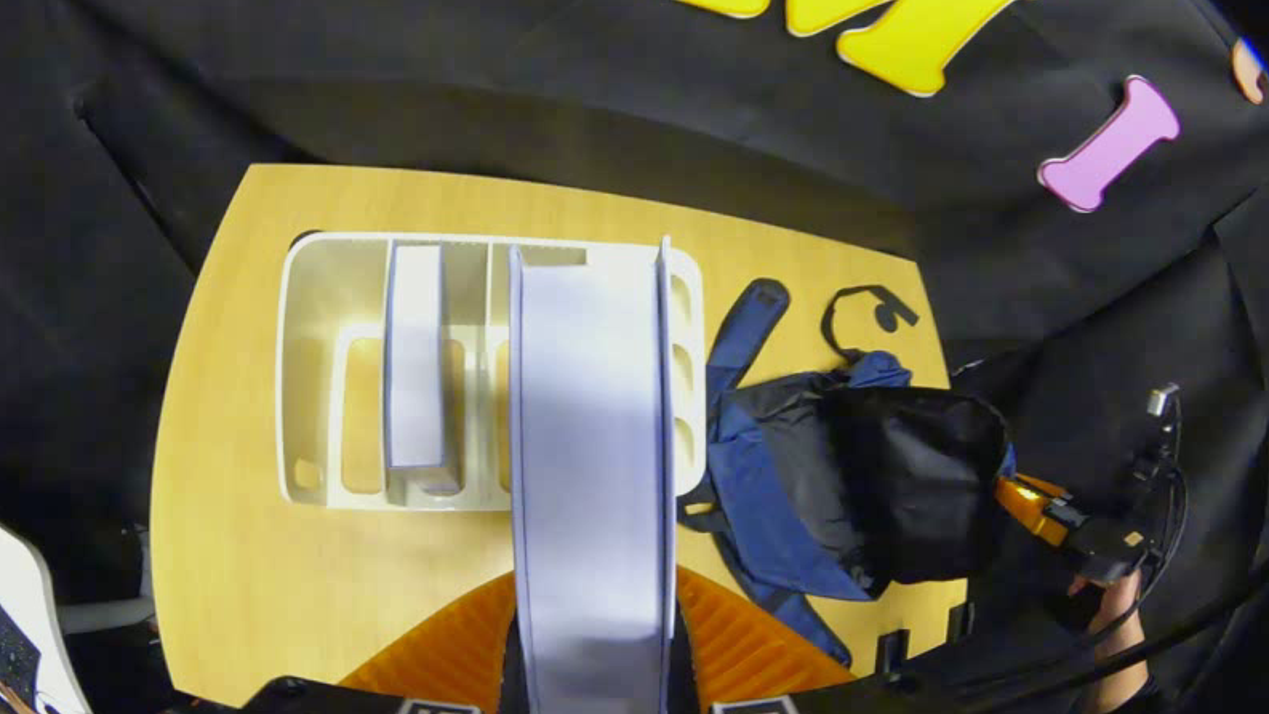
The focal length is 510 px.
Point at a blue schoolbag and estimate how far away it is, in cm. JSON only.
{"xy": [799, 482], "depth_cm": 52.5}
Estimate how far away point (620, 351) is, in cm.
11.6
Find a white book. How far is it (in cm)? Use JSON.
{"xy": [594, 497], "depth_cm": 11.0}
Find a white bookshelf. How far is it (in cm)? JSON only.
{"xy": [320, 418], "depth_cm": 42.2}
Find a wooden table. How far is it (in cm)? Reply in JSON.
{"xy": [256, 577], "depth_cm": 35.4}
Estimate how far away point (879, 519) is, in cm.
48.5
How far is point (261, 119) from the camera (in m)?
0.453
